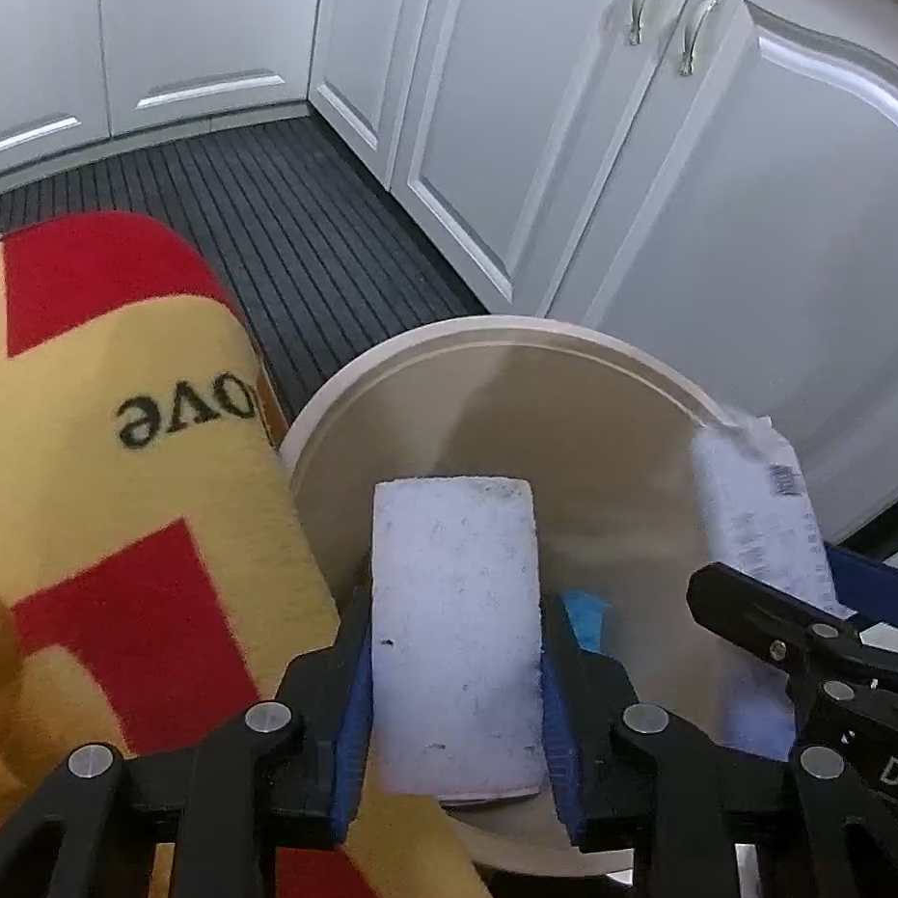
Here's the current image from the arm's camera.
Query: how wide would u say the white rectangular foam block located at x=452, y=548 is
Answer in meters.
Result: That'd be about 0.027 m.
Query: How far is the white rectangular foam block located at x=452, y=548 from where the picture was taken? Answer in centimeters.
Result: Approximately 9.3 cm.
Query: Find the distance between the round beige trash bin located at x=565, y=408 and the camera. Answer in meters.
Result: 0.340 m or so.
